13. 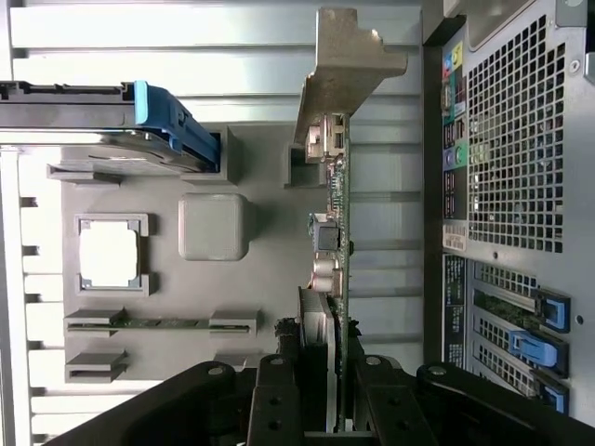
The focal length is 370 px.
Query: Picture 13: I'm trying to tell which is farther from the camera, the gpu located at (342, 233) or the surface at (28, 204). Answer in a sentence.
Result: Out of the gpu located at (342, 233) and the surface at (28, 204), the one further from the camera is the surface at (28, 204).
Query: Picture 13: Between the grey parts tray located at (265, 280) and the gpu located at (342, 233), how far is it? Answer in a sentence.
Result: The real-world distance between the gpu located at (342, 233) and the grey parts tray located at (265, 280) is approximately 17.7 cm.
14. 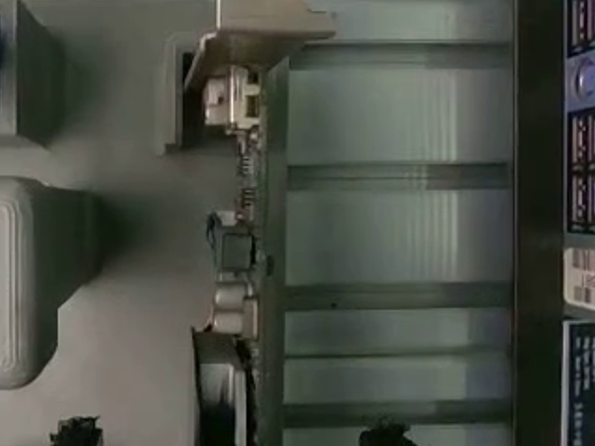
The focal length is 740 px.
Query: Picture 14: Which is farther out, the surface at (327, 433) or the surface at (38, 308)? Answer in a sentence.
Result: From the camera's viewpoint, the farther of the surface at (327, 433) and the surface at (38, 308) is the surface at (327, 433).
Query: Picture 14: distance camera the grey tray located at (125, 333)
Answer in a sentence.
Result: The depth of the grey tray located at (125, 333) is 23.4 cm.
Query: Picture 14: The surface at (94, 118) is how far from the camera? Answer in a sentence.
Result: The surface at (94, 118) sits 23.0 cm from the camera.
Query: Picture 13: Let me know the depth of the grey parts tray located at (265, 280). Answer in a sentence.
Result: The camera is separated from the grey parts tray located at (265, 280) by 29.9 cm.
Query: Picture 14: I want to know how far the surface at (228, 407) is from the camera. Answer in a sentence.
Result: From the look of it, the surface at (228, 407) is 16.4 cm from the camera.
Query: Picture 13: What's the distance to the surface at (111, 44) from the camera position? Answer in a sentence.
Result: Seen from the camera, the surface at (111, 44) lies at a depth of 29.5 cm.
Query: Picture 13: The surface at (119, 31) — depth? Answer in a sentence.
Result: The range from the camera to the surface at (119, 31) is 29.5 cm.
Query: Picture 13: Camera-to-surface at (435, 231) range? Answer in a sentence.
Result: The image puts the surface at (435, 231) at a depth of 28.6 cm.
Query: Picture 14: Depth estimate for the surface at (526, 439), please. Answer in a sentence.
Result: The distance between the lens and the surface at (526, 439) is 24.3 cm.
